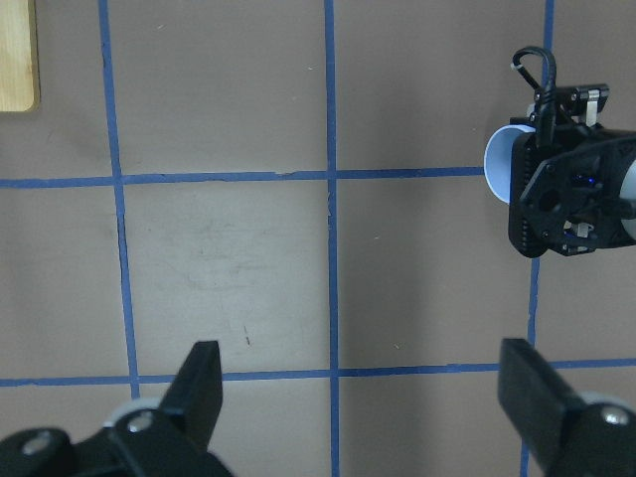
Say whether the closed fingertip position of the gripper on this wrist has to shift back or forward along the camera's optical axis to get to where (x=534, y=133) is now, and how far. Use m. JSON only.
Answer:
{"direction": "forward", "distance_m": 0.215}

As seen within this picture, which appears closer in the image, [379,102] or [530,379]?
[530,379]

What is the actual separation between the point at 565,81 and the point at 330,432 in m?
0.49

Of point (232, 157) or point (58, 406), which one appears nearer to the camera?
point (232, 157)

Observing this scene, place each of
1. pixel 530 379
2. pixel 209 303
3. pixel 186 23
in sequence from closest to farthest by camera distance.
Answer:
pixel 530 379
pixel 186 23
pixel 209 303

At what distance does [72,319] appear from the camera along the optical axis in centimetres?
53.5

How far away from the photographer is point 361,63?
50.2cm

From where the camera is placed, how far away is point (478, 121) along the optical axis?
1.693 feet

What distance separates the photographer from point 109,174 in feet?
1.68

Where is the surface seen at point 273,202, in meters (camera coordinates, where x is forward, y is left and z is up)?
(0.522, 0.059, 0.039)

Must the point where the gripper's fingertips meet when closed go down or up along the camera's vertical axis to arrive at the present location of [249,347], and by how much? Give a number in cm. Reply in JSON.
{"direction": "down", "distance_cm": 9.1}

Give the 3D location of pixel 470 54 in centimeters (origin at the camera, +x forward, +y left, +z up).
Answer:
(50.5, -15.7, 19.9)

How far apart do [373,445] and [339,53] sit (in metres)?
0.46

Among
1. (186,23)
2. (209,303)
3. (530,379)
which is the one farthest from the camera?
(209,303)

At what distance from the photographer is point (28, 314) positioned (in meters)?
0.53

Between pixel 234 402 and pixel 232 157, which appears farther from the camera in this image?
pixel 234 402

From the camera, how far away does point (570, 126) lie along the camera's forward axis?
1.161 ft

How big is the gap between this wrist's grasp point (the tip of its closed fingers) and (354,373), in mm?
417

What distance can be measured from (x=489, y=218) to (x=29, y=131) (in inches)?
20.39

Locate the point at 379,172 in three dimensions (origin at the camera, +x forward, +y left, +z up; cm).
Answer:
(52.1, -5.9, 7.2)

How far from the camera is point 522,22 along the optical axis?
0.50 meters

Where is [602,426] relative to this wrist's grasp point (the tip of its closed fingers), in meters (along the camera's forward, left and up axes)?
(-0.064, -0.045, 0.000)

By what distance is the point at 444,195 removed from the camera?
527mm

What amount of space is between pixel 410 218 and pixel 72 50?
0.41 m

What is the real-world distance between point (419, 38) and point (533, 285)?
1.019ft

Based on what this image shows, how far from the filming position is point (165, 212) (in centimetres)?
52.0

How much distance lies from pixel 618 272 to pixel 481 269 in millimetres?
165
